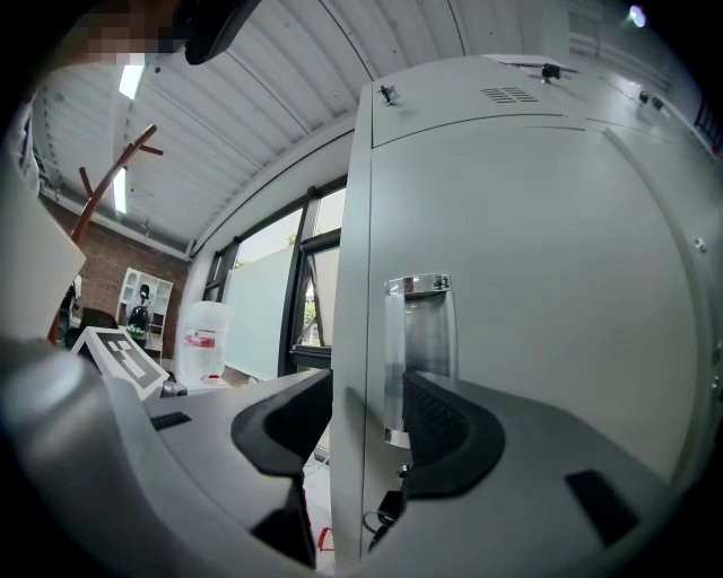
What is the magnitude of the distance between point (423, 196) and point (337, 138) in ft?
4.98

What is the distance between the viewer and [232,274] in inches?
80.86

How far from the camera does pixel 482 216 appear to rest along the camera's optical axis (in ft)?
0.31

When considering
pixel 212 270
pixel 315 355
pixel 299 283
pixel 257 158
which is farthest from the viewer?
pixel 212 270

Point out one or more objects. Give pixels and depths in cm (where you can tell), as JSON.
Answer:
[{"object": "chrome handle", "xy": [418, 338], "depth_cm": 9.6}, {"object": "grey locker door", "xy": [543, 282]}]

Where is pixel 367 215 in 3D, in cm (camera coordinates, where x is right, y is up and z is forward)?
(0.3, 6.4, 14.2)

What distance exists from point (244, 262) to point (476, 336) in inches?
100.41

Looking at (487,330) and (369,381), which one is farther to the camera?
(369,381)

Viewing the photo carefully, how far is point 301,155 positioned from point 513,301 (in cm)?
178.7

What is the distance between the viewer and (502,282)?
81 millimetres

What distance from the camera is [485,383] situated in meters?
0.07

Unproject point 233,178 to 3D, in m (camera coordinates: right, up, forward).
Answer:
(-1.580, 1.325, 1.552)

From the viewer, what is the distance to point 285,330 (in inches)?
43.37

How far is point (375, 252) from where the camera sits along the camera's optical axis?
0.415 ft

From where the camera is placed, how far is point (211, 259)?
2.55 metres

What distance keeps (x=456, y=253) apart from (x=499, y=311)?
0.04 m

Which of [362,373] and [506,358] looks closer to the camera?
[506,358]

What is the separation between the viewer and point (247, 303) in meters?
1.62
